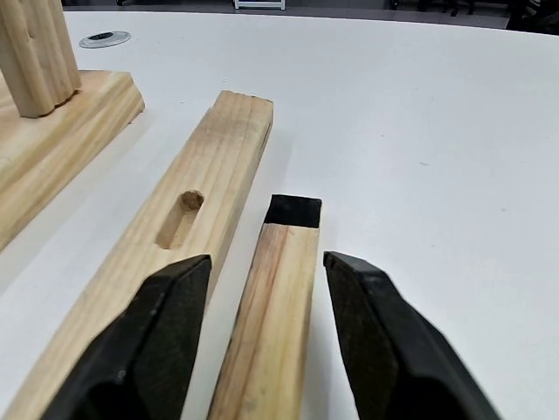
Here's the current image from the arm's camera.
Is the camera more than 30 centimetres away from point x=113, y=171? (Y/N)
N

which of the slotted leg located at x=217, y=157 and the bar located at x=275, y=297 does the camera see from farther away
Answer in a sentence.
Out of the slotted leg located at x=217, y=157 and the bar located at x=275, y=297, the one further from the camera is the slotted leg.

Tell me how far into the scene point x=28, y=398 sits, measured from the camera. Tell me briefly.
The scene depth at point x=28, y=398 is 8 centimetres.

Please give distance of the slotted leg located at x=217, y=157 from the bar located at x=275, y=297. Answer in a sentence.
A string stretched from the slotted leg located at x=217, y=157 to the bar located at x=275, y=297 would measure 9 centimetres.

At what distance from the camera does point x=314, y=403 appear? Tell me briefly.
The scene depth at point x=314, y=403 is 10 centimetres.

